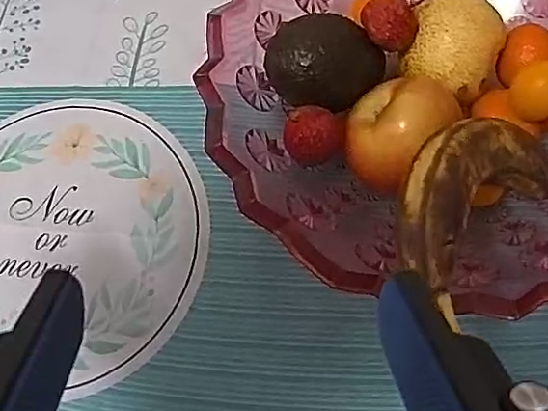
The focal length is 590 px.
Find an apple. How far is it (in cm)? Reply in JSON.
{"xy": [392, 121], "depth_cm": 28.5}
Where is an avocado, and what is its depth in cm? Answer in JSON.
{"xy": [322, 60], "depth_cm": 30.9}
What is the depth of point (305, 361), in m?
0.29
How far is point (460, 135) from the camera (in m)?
0.25
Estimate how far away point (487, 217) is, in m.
0.30
